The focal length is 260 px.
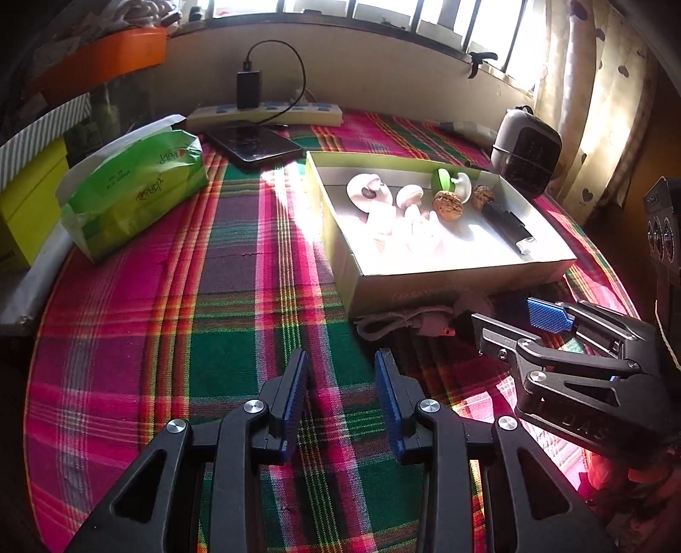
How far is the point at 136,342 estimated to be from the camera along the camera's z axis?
0.115 metres

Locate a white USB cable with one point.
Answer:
(404,323)

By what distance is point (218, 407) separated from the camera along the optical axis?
0.349 feet

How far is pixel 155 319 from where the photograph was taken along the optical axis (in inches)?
4.98

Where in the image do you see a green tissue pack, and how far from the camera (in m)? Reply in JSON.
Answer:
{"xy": [131, 191], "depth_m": 0.146}

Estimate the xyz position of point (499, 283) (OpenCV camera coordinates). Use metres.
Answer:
(0.111, -0.005, 0.160)

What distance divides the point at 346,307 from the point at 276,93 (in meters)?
0.498

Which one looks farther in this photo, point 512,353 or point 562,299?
point 562,299

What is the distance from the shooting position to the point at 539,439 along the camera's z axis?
0.109m

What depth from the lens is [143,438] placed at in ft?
0.280

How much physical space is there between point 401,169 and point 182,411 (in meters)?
0.261

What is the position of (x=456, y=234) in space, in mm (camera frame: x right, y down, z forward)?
(103, -50, 216)

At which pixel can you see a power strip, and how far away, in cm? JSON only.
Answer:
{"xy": [264, 113], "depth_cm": 32.6}

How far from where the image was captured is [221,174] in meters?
0.229

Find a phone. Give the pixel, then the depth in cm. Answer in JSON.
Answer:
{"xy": [256, 142], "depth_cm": 26.6}

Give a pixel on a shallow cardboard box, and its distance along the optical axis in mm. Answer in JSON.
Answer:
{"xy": [426, 284], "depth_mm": 135}

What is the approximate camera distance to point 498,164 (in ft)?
0.987

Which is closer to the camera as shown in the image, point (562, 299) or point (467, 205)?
point (562, 299)

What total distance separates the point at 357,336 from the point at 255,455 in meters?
0.089

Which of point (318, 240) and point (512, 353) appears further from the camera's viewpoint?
point (318, 240)

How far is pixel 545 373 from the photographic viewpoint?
74mm

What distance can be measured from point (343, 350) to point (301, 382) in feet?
0.127
